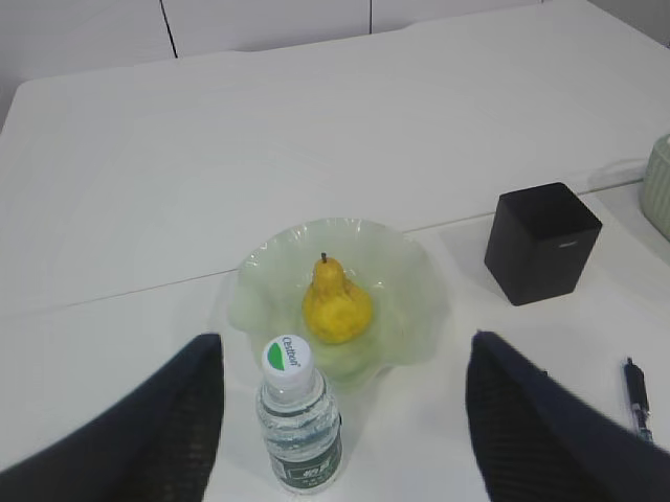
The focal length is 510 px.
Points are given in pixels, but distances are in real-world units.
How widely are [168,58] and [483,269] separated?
77.0 centimetres

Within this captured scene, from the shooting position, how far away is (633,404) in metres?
0.474

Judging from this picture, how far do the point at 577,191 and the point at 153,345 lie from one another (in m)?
0.567

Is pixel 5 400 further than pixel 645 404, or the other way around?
pixel 5 400

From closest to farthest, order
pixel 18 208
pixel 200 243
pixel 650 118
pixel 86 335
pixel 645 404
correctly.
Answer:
pixel 645 404
pixel 86 335
pixel 200 243
pixel 18 208
pixel 650 118

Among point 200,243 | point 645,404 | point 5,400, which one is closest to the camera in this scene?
point 645,404

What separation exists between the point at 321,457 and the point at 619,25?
3.502 ft

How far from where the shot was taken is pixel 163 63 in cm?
101.6

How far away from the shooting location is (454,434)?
18.34 inches

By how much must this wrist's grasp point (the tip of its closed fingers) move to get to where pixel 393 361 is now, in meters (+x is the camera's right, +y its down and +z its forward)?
(0.054, 0.093, 0.382)

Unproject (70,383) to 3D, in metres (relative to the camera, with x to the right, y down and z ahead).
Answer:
(-0.266, 0.151, 0.521)

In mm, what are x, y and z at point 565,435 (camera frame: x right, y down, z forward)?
(34, 30, 77)

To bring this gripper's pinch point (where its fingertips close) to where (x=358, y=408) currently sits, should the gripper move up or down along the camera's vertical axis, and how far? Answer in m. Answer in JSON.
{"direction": "down", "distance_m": 0.134}

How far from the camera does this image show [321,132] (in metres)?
0.825

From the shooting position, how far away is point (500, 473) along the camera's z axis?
99 mm

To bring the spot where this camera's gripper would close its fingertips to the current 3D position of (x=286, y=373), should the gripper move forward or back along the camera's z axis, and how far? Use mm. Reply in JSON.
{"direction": "forward", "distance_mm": 197}

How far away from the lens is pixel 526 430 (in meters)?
0.088

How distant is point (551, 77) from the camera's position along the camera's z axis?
0.916 m

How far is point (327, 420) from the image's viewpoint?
1.195 feet

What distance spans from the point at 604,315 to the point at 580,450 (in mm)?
544

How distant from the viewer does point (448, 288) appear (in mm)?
587

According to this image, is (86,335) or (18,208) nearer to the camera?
(86,335)

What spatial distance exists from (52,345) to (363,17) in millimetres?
851

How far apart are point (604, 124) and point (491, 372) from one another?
825mm

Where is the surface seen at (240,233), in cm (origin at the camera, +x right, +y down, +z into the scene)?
(-12.3, 0.0, 66.5)

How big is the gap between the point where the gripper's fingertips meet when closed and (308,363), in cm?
21.0

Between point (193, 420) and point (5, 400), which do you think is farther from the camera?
point (5, 400)
